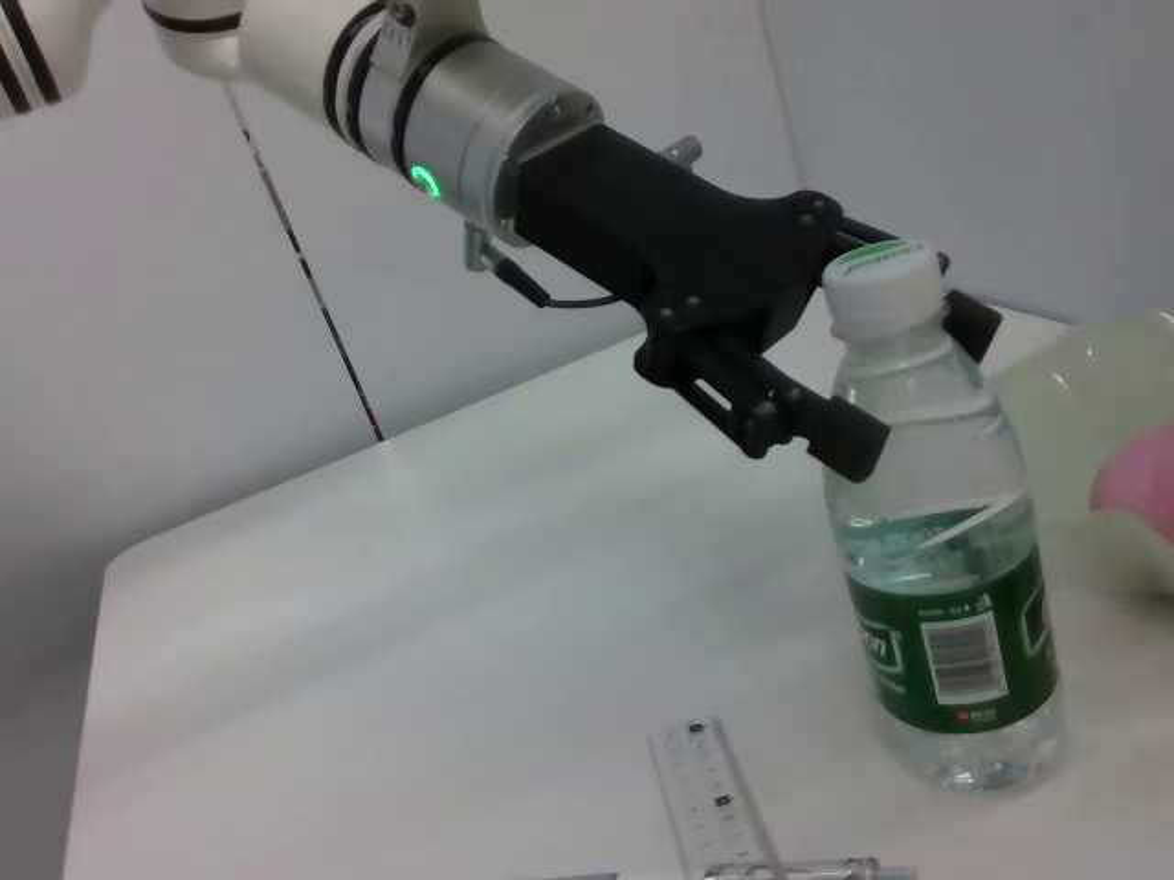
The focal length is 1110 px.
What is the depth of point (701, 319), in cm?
33.1
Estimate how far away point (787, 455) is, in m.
0.631
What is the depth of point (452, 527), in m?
0.675
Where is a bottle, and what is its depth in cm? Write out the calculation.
Location: (936, 532)
Edge pixels: (835, 536), (1029, 499)
Size in pixels = √((1029 − 835)² + (536 − 499)²) = 197 px
True size ≈ 5.9 cm
Distance from the camera = focal length × true size ÷ size in pixels = 1110 × 5.9 ÷ 197 = 33.2 cm
